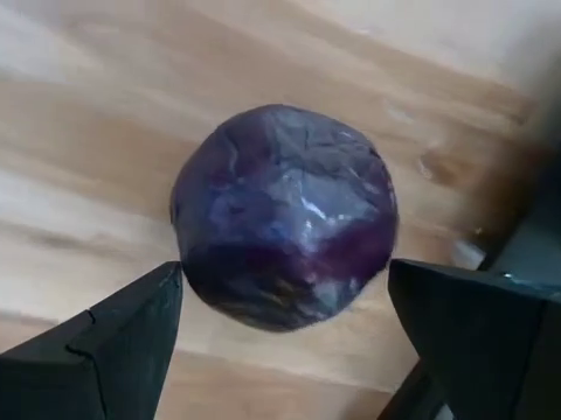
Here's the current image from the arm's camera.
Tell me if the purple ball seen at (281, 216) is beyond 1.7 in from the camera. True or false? True.
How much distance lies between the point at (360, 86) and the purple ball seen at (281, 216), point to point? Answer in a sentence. Taking depth into account, the point at (360, 86) and the purple ball seen at (281, 216) are 6.8 cm apart.
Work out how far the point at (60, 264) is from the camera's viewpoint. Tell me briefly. The point at (60, 264) sits 13.1 cm from the camera.
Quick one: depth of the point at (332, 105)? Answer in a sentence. The point at (332, 105) lies at roughly 13.3 cm from the camera.
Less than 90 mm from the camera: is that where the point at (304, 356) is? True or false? False.
